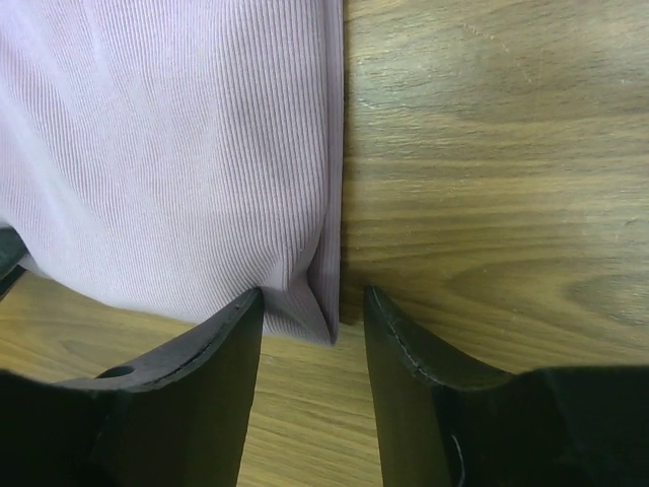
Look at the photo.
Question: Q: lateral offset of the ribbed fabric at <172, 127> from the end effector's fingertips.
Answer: Left: 2.0 inches.

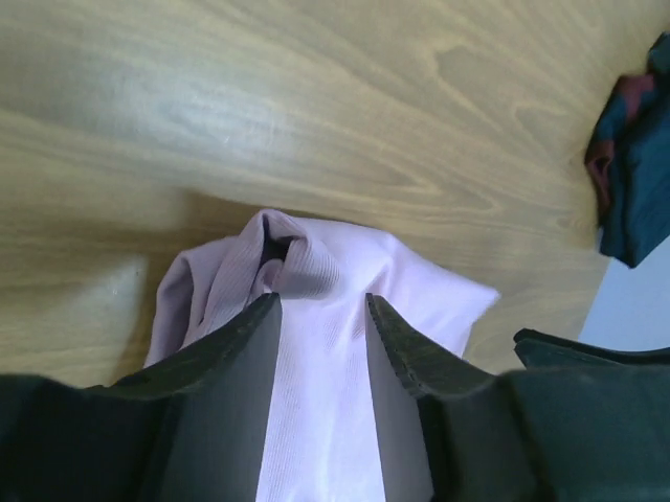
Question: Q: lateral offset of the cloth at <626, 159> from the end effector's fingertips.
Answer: Right: 12.0 inches.

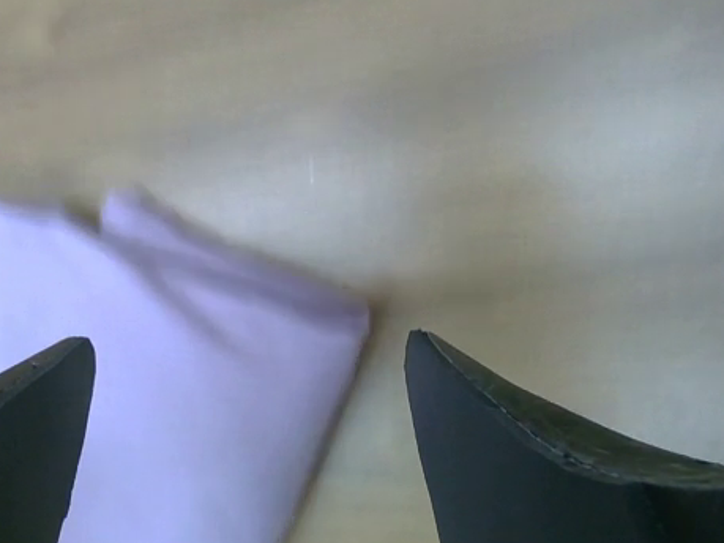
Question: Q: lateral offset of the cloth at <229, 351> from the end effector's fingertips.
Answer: Left: 0.5 inches.

